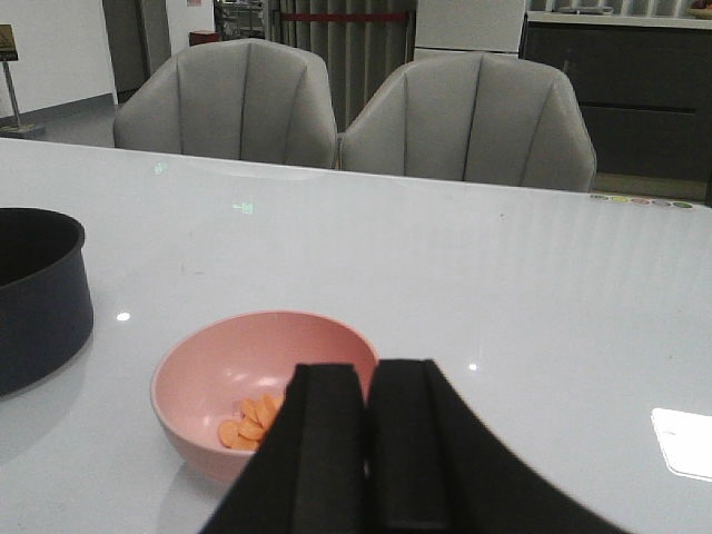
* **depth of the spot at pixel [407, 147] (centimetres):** 113.9
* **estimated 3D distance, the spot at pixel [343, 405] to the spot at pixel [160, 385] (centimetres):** 26.3
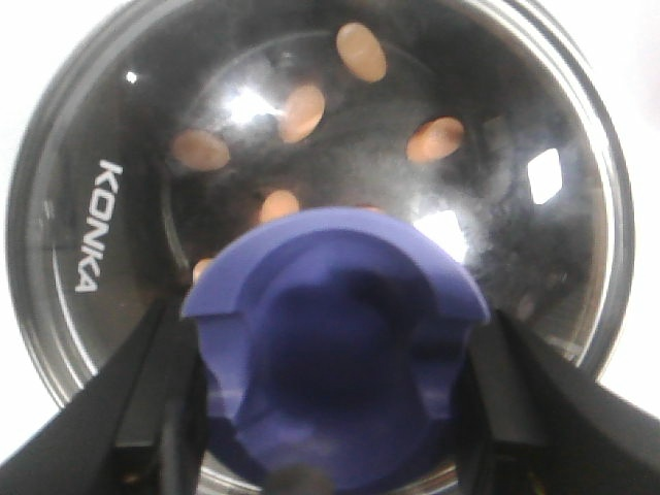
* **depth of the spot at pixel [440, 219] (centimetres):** 23.2
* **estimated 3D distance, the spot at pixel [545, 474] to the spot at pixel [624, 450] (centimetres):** 1.8
